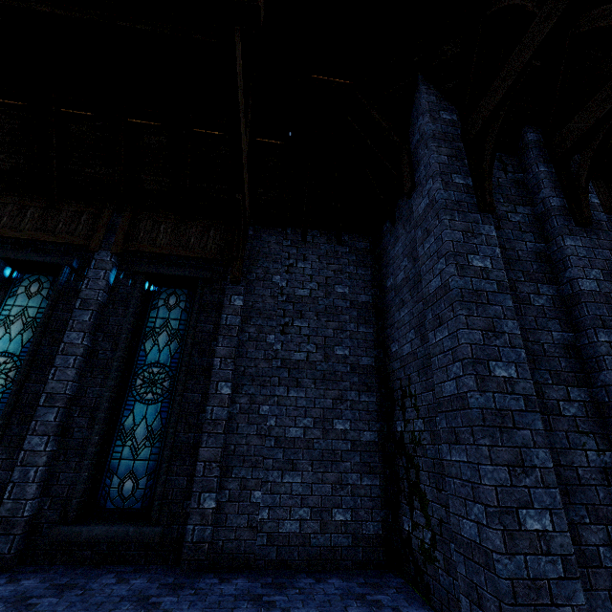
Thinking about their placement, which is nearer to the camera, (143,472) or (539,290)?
(539,290)

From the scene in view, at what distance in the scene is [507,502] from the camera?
306cm

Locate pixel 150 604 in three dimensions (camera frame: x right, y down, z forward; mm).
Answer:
(-2027, 3899, 3992)

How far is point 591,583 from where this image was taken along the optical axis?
3.13 metres

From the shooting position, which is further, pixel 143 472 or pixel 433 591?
pixel 143 472

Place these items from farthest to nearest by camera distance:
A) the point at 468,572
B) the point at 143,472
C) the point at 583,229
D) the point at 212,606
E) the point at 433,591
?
the point at 143,472, the point at 583,229, the point at 433,591, the point at 212,606, the point at 468,572

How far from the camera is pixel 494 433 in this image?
3311 millimetres

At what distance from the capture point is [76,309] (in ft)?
21.0

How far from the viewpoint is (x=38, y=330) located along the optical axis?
247 inches

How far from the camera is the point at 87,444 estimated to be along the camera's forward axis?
18.8 feet

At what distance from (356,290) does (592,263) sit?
427 centimetres

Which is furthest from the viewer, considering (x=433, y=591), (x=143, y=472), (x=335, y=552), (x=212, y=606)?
(x=143, y=472)

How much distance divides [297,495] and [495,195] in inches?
251

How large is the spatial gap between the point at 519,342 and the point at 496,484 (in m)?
1.68

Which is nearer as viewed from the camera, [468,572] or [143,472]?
[468,572]

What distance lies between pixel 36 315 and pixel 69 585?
514 cm

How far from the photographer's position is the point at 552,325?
431 cm

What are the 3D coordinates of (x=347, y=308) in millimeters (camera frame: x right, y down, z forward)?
(996, 57, 7324)

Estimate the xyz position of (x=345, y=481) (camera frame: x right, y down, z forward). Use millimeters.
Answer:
(763, 3373, 5883)

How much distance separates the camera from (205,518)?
5305 mm

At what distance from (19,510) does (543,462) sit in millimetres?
7624

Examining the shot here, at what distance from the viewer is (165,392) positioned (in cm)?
647

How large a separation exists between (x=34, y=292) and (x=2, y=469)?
3.63 meters
